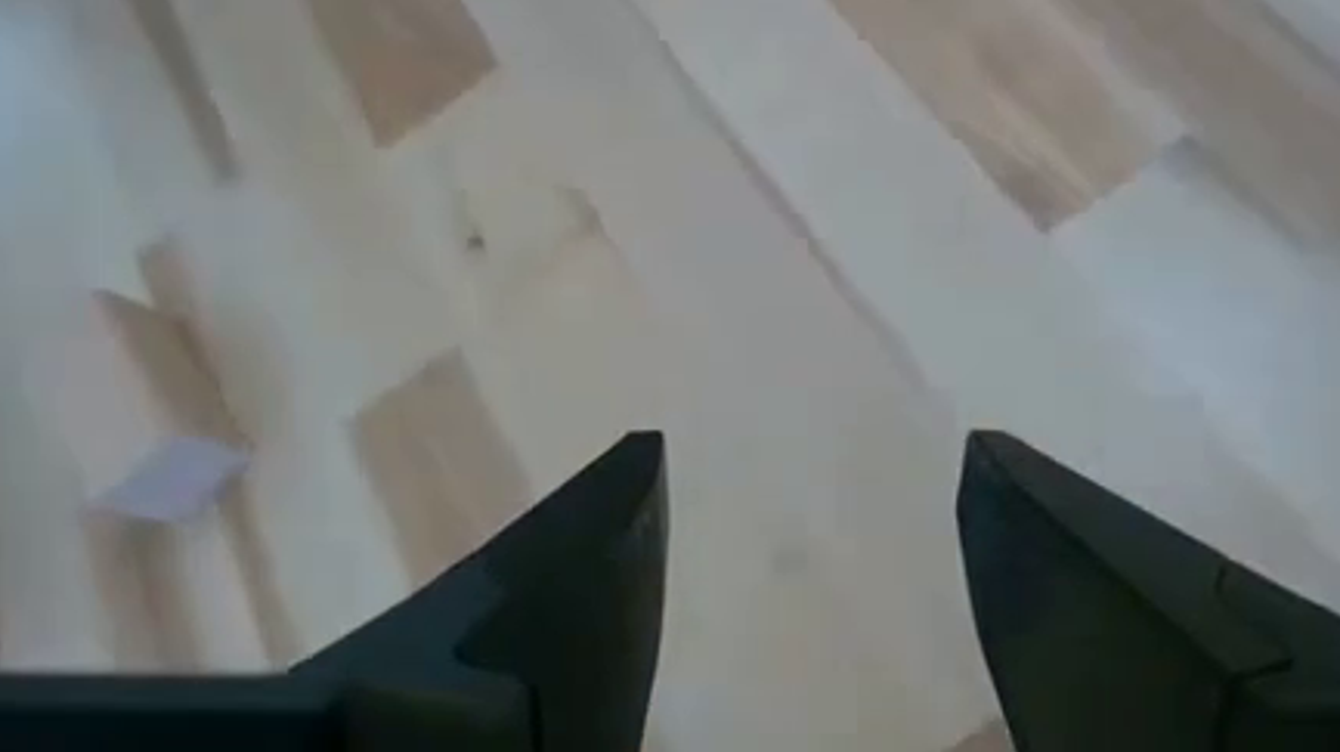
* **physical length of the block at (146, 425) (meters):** 0.07
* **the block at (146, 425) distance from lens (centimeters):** 26
